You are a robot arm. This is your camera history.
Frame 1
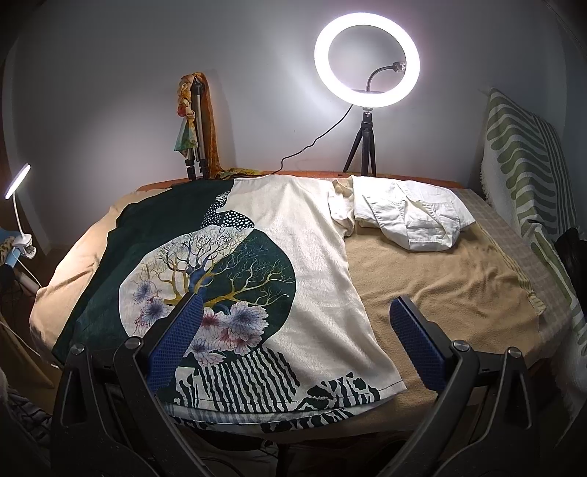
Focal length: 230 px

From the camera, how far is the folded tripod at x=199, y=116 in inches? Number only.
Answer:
20.6
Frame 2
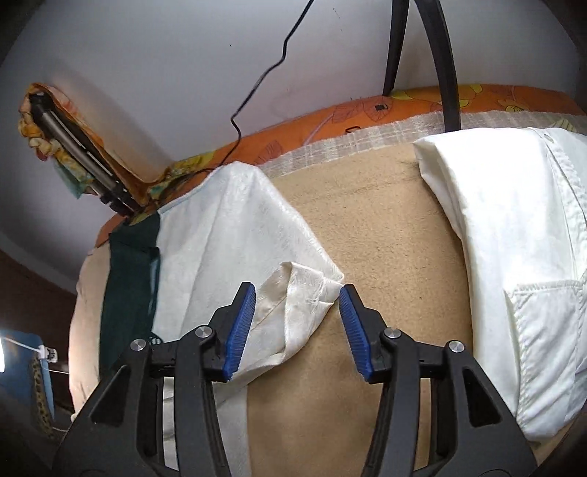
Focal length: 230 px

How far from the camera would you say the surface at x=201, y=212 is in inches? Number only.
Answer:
8.9
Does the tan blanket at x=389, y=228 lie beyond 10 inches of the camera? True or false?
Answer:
false
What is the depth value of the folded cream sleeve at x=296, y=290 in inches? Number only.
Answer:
5.1
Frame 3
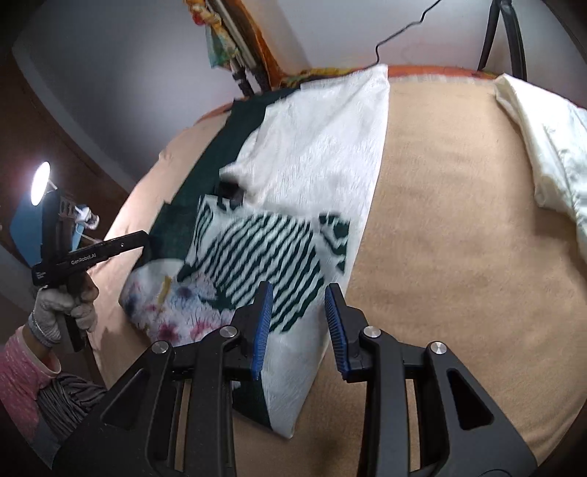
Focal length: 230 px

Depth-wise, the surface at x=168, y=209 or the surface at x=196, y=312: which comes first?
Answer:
surface at x=196, y=312
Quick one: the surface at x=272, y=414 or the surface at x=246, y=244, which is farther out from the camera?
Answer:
surface at x=246, y=244
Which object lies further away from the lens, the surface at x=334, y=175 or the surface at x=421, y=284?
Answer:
surface at x=334, y=175
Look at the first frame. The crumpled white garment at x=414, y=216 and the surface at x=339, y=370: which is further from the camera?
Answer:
crumpled white garment at x=414, y=216
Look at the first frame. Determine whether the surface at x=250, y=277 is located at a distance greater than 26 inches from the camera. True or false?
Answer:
false
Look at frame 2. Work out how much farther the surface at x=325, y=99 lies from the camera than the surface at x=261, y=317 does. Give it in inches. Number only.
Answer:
3.9
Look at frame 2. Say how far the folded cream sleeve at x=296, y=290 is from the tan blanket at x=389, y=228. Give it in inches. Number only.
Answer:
3.0
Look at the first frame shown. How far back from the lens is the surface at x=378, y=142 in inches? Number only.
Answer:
24.4
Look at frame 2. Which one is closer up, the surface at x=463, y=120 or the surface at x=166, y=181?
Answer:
surface at x=463, y=120
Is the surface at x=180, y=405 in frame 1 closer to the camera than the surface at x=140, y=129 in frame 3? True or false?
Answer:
true
